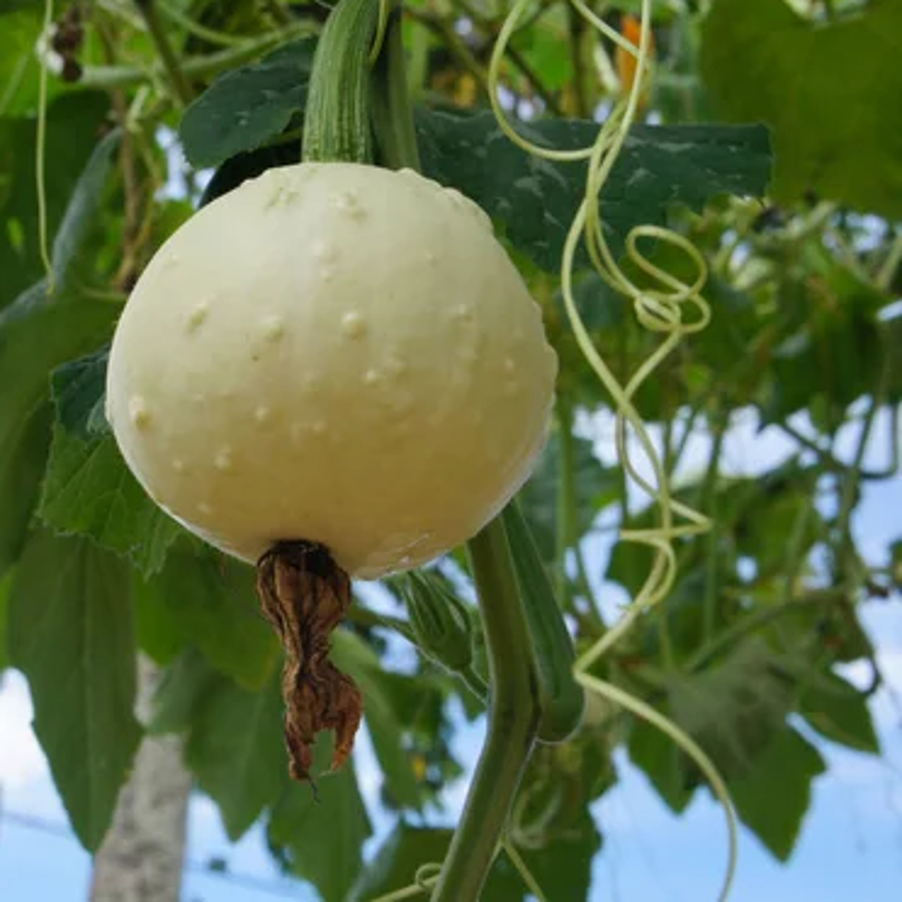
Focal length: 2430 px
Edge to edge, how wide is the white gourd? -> 7.8 cm
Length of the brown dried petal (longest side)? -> 4.2 cm
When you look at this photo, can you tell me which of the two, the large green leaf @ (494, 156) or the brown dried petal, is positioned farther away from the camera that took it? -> the large green leaf
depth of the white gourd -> 42.0 cm
